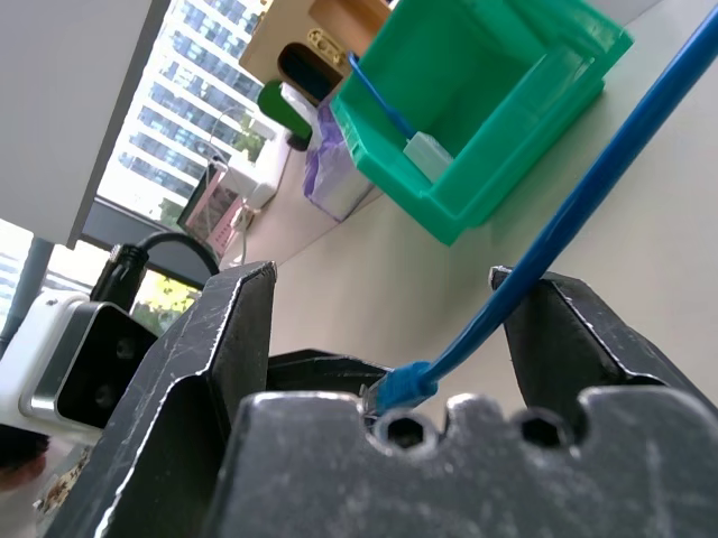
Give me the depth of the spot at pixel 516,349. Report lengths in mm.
91 millimetres.
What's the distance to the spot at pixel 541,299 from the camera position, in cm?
7.9 centimetres.
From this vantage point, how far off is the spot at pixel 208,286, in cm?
8.0 centimetres.
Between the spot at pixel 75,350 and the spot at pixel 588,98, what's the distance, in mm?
254 millimetres.
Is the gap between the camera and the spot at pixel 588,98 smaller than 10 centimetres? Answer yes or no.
No.
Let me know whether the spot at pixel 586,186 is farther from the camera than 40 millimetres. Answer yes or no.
Yes.
